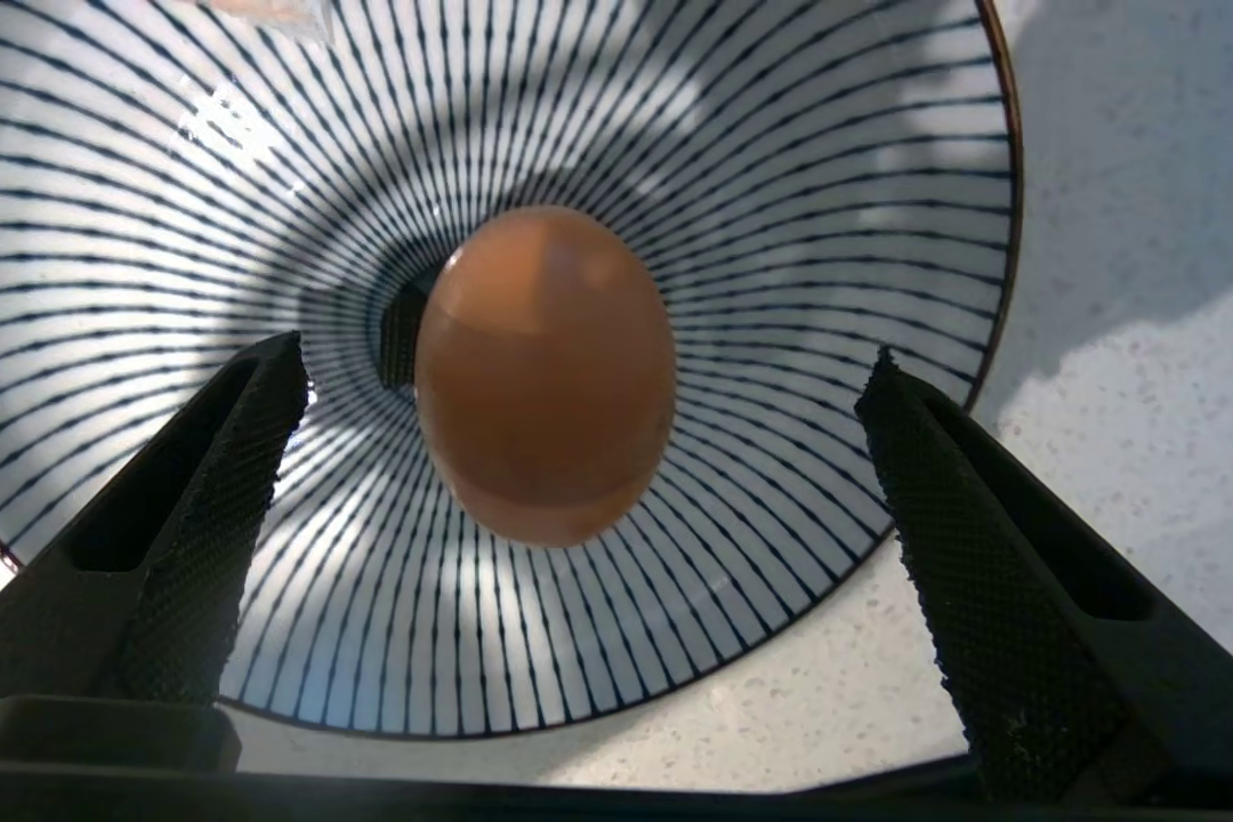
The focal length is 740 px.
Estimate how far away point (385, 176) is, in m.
0.129
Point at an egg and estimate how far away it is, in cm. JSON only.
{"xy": [545, 377], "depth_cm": 10.9}
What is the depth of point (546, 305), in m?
0.107
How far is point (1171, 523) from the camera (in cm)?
20.9
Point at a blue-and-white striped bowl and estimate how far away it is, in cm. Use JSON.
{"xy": [66, 170], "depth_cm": 11.8}
